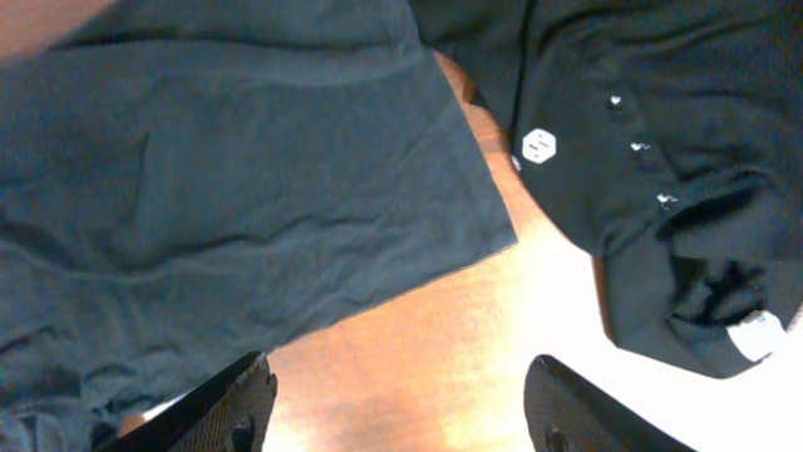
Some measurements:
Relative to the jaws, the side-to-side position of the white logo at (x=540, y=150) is 0.105m to the right.
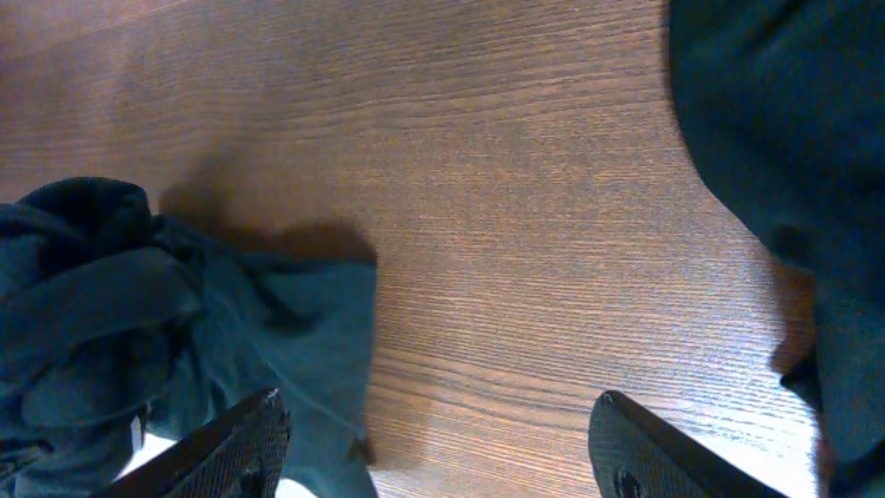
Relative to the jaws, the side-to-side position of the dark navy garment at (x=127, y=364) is 0.169m to the left.
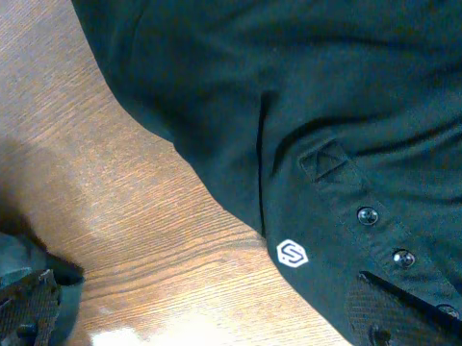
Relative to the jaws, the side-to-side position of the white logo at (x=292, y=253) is 0.065m to the right.
